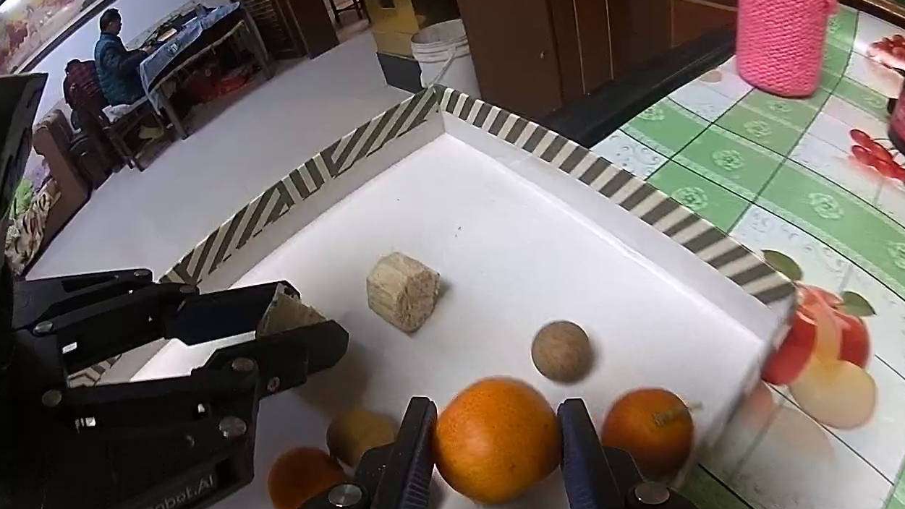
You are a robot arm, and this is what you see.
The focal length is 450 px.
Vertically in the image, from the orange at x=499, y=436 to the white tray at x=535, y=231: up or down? up
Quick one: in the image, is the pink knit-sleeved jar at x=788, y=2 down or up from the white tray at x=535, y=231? up
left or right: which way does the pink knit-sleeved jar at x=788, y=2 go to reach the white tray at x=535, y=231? left
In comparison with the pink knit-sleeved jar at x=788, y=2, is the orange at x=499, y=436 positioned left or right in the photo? left
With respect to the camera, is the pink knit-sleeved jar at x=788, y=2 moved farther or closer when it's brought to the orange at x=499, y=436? closer
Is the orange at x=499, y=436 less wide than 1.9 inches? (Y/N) Y
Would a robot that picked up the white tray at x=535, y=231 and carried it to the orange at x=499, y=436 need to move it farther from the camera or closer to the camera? closer
